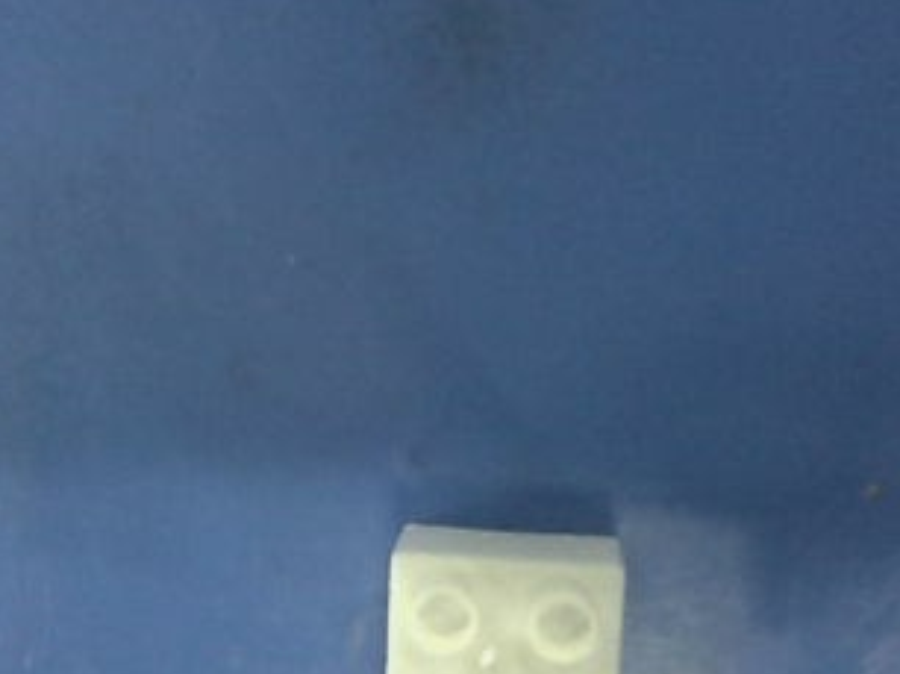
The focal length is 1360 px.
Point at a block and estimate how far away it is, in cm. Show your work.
Position in the image: (501, 619)
Edges: (390, 649), (619, 665)
Span in the image = √((619 - 390)² + (665 - 649)²) = 230 px
True span ≈ 3.2 cm
Depth = focal length · true span / span in the image = 1360 · 3.2 / 230 = 18.9 cm
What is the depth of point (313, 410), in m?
0.213
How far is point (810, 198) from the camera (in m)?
0.198
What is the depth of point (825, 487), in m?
0.203
